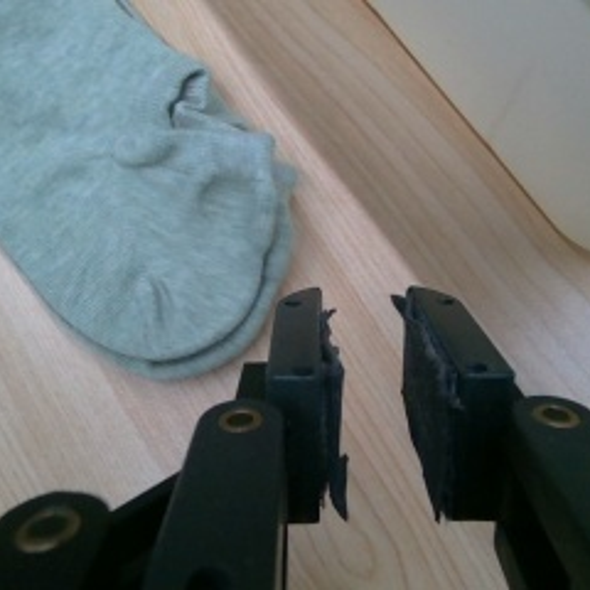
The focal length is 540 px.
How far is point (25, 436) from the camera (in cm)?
15.8
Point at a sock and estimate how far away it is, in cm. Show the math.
Position in the image: (126, 188)
Opposite edges: (5, 248), (199, 66)
Size in the image = sqrt((199 - 5)^2 + (248 - 66)^2) = 266 px
True size ≈ 8.6 cm
Depth = focal length * true size / size in the image = 540 * 8.6 / 266 = 17.5 cm
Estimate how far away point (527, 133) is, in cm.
14.1
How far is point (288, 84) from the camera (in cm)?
17.5
